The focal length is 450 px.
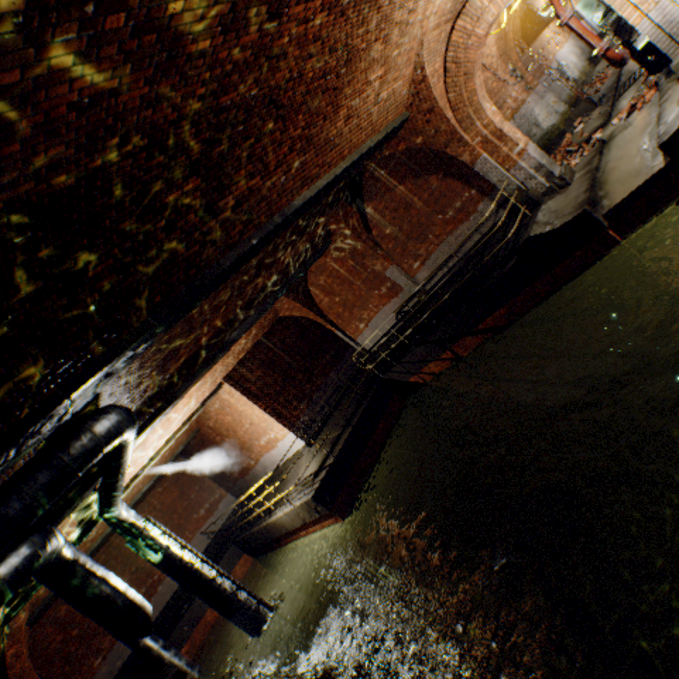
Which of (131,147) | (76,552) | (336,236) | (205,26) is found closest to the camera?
(205,26)

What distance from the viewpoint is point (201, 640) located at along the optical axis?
19138 mm

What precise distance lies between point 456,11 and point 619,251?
6.54 m

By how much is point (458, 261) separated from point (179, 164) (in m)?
11.1

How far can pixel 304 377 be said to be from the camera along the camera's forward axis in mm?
17703

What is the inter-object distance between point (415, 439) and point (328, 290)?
6.73 metres

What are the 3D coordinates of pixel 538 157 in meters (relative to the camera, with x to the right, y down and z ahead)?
(5.23, -4.78, 11.33)

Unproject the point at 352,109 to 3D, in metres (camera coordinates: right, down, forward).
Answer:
(0.25, -4.08, 7.83)

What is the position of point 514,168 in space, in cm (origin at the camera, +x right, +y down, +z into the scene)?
(465, -453, 1150)

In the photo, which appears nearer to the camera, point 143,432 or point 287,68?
point 287,68

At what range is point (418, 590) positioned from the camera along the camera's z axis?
13666 mm

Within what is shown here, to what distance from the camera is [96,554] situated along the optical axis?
21.0 metres

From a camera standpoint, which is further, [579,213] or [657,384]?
[657,384]

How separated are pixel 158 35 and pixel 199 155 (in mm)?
1777

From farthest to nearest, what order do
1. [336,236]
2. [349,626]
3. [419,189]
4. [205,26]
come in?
1. [349,626]
2. [336,236]
3. [419,189]
4. [205,26]

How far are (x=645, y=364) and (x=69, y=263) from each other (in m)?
12.3

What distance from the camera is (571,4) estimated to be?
24703mm

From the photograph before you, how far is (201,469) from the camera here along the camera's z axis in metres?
24.0

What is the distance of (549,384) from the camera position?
12868 mm

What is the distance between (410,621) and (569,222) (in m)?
12.2

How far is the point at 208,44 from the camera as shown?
11.4ft

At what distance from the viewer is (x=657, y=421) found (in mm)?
10402

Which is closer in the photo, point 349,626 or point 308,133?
point 308,133
